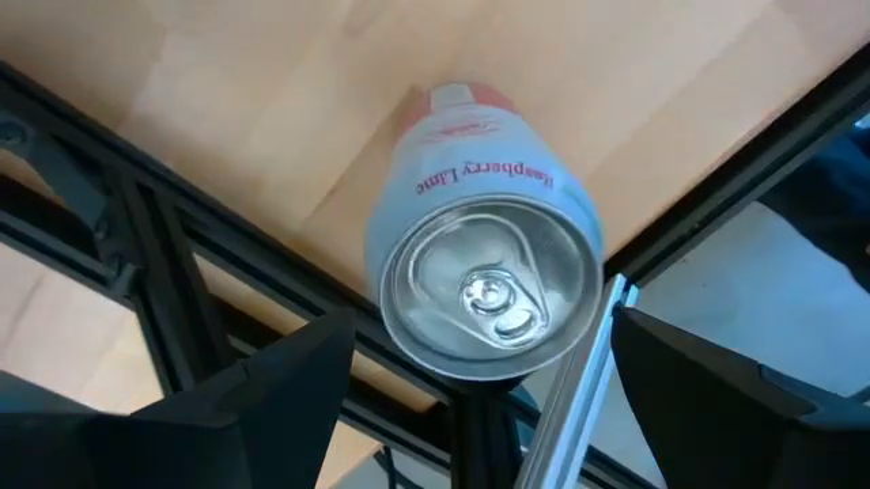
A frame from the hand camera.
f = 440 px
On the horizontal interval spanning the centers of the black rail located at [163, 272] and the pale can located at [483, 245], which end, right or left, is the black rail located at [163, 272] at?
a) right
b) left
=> b
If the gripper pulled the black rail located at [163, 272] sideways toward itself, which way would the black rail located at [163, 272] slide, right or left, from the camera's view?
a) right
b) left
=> a
